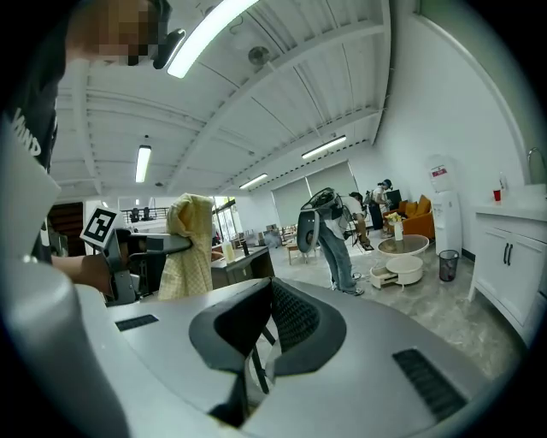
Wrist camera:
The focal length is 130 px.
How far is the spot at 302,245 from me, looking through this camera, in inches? 53.4 inches
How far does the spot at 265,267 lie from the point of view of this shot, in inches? 72.3 inches
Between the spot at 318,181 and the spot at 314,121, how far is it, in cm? 219.8 centimetres
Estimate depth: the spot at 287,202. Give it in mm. 4616 millimetres
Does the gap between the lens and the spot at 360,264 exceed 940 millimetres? yes
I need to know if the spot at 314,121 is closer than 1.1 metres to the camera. no
